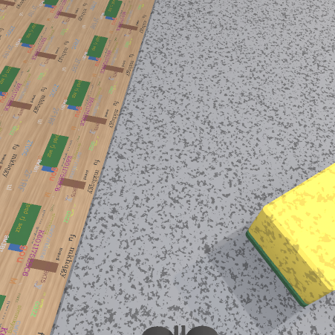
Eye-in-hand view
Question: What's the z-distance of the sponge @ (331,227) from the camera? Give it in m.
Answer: ~0.21 meters.

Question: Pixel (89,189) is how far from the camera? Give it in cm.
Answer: ~120 centimeters.

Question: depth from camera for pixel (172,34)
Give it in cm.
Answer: ~35 centimeters.

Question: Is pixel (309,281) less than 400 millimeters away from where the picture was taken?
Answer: Yes.

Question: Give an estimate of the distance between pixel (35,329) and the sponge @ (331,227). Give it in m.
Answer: ~0.94 meters.

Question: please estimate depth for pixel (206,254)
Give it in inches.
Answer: ~9 inches.

